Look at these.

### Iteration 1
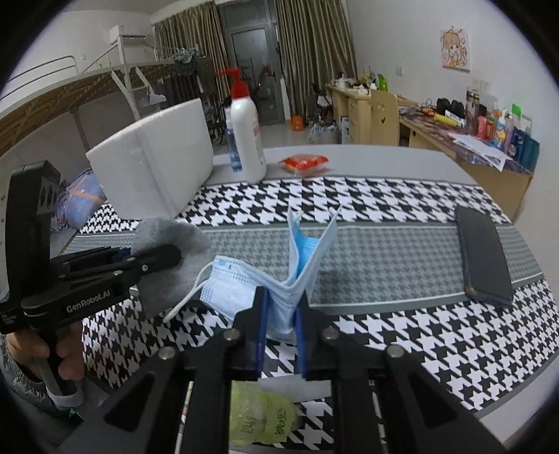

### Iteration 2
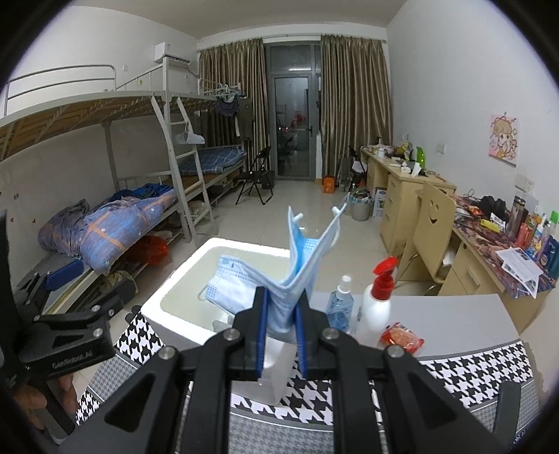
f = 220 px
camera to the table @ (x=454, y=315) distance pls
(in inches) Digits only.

13.4

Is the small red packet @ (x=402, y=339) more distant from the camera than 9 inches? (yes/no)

yes

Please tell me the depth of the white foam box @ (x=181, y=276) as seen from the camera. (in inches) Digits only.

10.4

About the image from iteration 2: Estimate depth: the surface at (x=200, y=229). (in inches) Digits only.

89.9

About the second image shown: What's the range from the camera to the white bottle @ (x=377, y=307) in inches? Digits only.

9.2

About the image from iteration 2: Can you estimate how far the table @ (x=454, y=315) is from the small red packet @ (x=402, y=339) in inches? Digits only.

7.3

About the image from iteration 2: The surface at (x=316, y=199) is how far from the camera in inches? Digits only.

118.4

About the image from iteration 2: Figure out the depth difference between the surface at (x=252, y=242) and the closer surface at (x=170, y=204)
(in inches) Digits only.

15.5

